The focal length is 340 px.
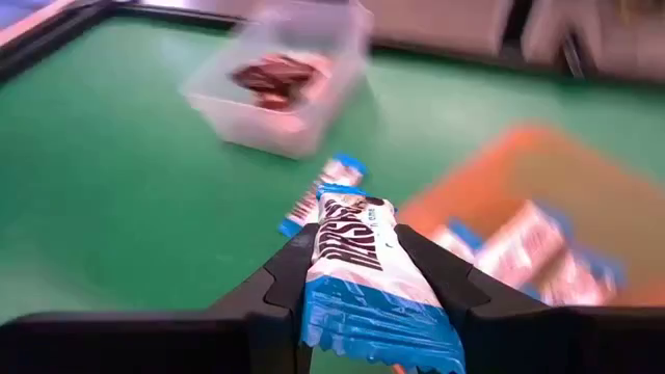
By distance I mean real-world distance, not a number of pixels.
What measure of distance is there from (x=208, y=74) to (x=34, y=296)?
0.789 feet

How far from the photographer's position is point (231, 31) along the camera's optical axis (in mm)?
497

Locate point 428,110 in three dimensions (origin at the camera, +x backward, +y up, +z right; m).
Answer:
(-0.350, 0.078, 0.101)

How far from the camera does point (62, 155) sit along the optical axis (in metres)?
0.379

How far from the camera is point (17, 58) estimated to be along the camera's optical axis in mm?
503

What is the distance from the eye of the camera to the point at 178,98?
0.417m

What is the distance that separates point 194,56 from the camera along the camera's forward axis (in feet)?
1.545

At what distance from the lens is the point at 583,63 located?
33.4cm

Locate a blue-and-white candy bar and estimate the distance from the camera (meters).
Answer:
[357, 272], 0.069 meters

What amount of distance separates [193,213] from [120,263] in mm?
71

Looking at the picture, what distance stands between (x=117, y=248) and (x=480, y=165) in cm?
30.3

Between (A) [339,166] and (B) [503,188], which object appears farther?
(A) [339,166]

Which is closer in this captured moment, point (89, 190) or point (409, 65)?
point (89, 190)

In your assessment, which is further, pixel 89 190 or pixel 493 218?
pixel 89 190

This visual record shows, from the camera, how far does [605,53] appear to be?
1.112ft

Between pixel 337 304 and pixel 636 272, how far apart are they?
24.4 cm

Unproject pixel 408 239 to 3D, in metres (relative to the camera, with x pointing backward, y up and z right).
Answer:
(-0.093, -0.015, 0.021)

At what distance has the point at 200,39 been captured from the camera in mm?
497
